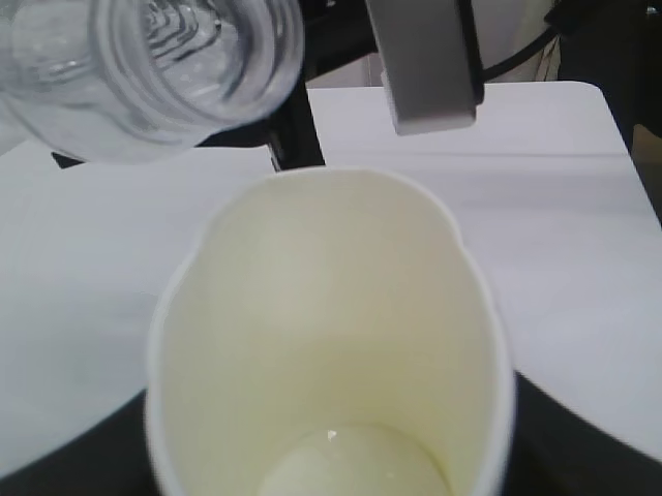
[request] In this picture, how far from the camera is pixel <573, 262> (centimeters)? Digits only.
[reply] 30.3
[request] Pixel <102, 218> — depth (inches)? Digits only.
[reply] 15.9
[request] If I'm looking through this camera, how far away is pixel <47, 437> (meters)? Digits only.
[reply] 0.239
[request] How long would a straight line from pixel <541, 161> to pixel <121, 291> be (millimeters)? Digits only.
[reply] 322
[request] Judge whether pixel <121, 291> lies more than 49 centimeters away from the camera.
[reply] no
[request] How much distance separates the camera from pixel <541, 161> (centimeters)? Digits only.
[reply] 40.3
